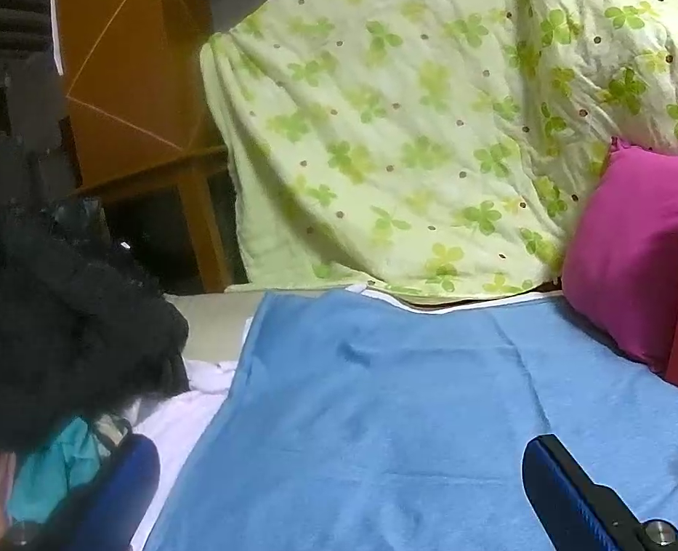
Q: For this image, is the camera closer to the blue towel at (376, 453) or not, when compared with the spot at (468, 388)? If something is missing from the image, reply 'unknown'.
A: yes
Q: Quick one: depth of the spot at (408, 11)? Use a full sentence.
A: The depth at the spot at (408, 11) is 108.0 centimeters.
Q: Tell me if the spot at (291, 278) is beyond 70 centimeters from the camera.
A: yes
